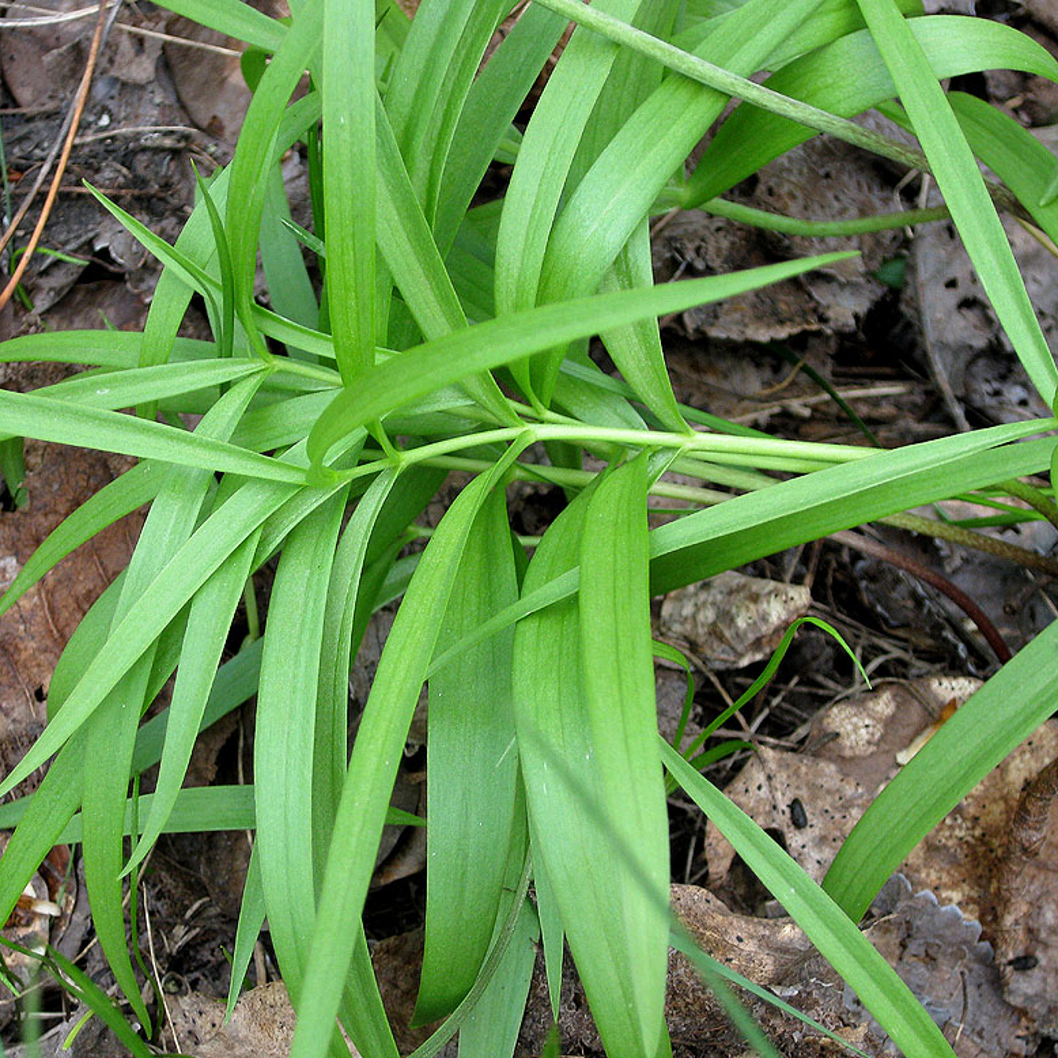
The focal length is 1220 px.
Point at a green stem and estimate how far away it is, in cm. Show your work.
Position in the image: (815, 225)
Endpoints: (698, 207), (943, 219)
Size in the image = √((943 − 698)² + (219 − 207)²) = 245 px
Physical size ≈ 3.4 cm
Distance = focal length × physical size / size in the image = 1220 × 3.4 / 245 = 16.9 cm
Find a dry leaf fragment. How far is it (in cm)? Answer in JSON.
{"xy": [22, 642], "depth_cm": 17.1}
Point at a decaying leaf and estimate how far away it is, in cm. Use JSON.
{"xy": [866, 767], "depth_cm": 16.5}
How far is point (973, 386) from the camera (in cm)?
19.2
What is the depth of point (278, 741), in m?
0.12
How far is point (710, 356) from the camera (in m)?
0.19
